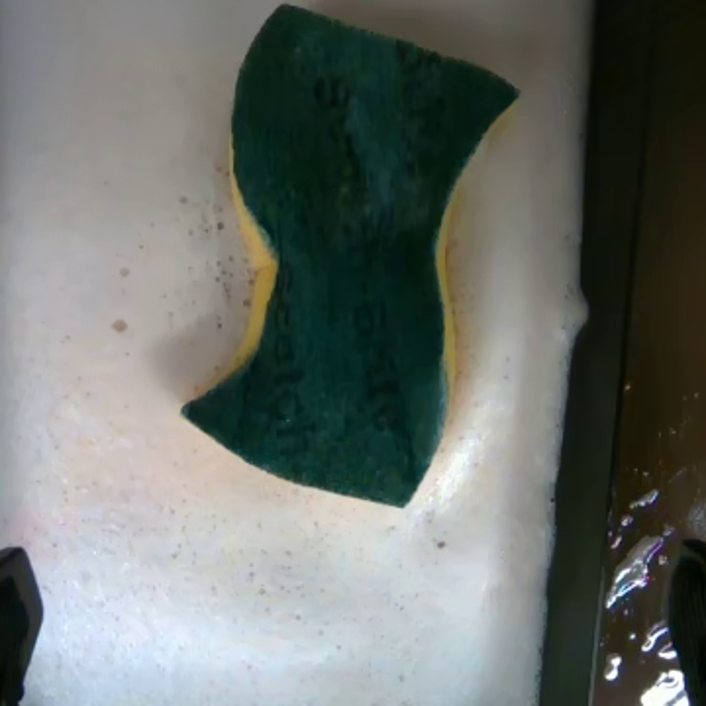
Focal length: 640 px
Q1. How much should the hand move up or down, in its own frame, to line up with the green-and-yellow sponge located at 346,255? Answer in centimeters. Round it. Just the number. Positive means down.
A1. -2

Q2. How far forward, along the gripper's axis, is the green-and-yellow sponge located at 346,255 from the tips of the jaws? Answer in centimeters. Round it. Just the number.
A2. 9

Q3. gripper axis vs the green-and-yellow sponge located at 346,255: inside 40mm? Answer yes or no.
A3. yes

